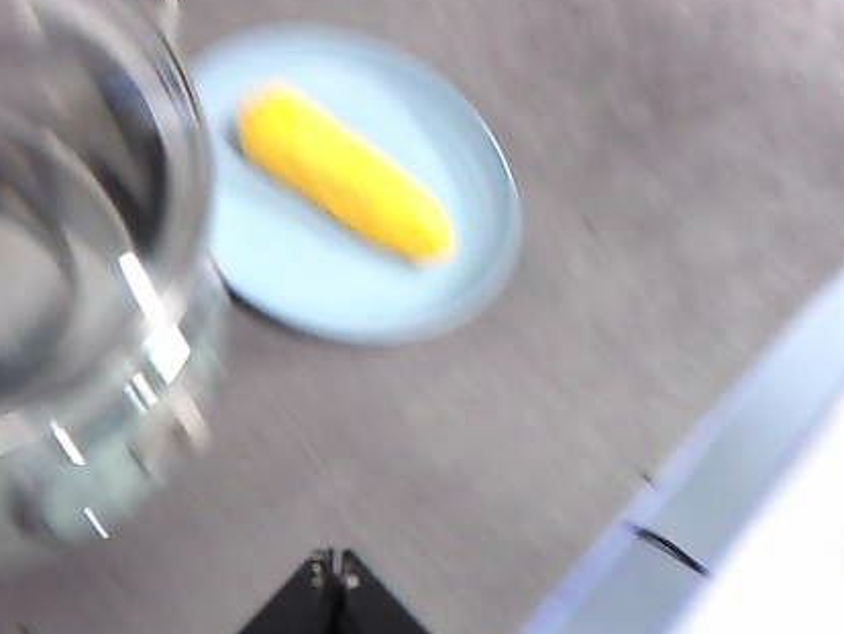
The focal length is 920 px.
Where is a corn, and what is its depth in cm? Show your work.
Position in the image: (288, 133)
Endpoints: (245, 104), (451, 251)
Apparent size = sqrt((451 - 245)^2 + (251 - 104)^2) = 253 px
Actual size ≈ 13.8 cm
Depth = focal length * actual size / apparent size = 920 * 13.8 / 253 = 50.2 cm
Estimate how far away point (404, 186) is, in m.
0.50
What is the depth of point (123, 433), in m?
0.33
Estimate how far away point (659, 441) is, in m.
0.51
